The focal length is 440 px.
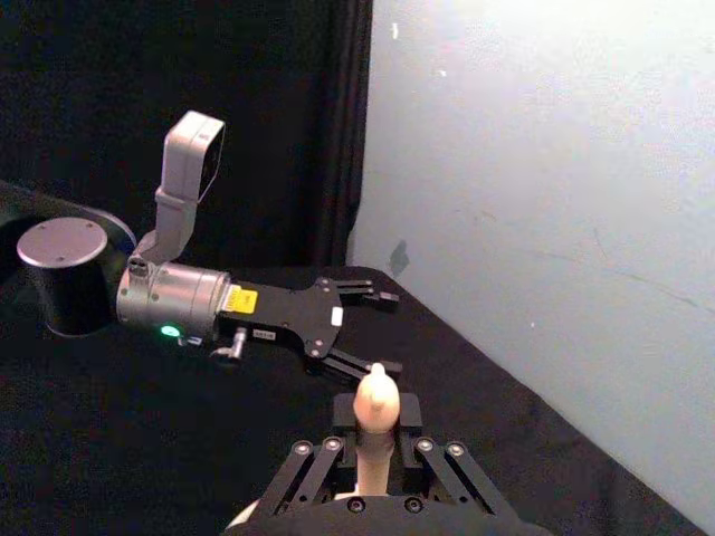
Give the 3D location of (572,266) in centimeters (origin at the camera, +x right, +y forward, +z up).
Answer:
(24.0, 48.3, 0.2)

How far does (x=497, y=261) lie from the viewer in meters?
0.591

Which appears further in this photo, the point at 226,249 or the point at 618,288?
the point at 226,249

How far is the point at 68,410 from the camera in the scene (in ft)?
1.308

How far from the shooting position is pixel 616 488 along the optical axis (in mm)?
394

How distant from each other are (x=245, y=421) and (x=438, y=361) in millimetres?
267

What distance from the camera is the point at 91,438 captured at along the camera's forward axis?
372 millimetres

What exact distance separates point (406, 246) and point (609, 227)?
0.401m

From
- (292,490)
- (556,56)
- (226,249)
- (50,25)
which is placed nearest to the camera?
(292,490)

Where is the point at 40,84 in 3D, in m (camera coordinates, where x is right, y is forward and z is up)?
(-0.542, 0.752, 0.318)

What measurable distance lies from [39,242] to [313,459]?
0.298 m

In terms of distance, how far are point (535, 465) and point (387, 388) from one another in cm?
34.7

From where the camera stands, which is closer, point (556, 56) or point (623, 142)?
point (623, 142)

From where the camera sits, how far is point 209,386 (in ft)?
1.531

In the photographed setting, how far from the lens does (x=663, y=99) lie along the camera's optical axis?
1.273ft

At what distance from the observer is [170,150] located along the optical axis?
0.248m

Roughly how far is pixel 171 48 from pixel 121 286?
65.4 cm

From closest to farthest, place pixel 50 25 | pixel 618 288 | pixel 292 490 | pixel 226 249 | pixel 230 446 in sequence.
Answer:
pixel 292 490 < pixel 230 446 < pixel 618 288 < pixel 50 25 < pixel 226 249

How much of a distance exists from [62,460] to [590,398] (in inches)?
19.61

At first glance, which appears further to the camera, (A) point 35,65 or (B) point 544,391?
(A) point 35,65

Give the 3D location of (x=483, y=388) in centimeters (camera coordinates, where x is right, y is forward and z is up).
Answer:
(15.4, 52.8, -14.4)

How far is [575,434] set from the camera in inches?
18.11

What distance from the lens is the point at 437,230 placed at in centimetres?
71.7
